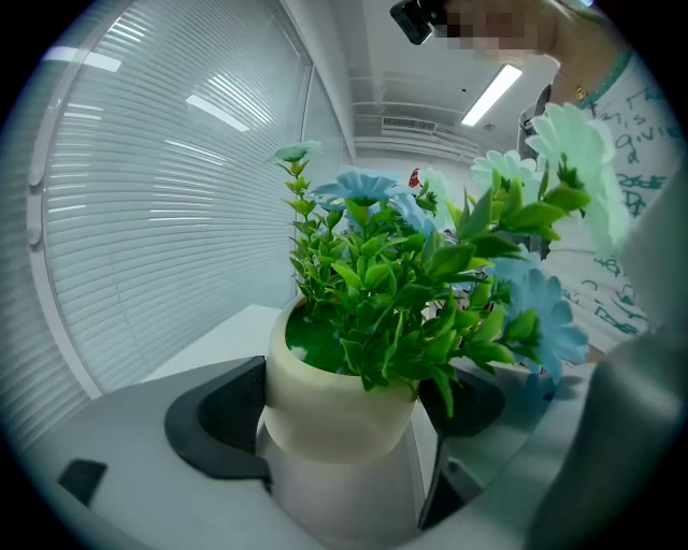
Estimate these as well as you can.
Prompt: Compare pixel [203, 244] with pixel [296, 289]: which one is closer to the camera? Tell me briefly.
Response: Pixel [203, 244], by the look of it.

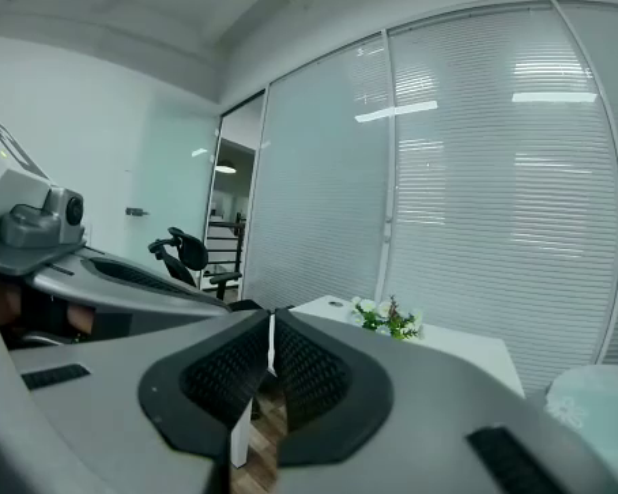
Prompt: Compare pixel [192, 33] with pixel [410, 275]: which one is closer to the camera? Tell me briefly.
Response: Pixel [410, 275], by the look of it.

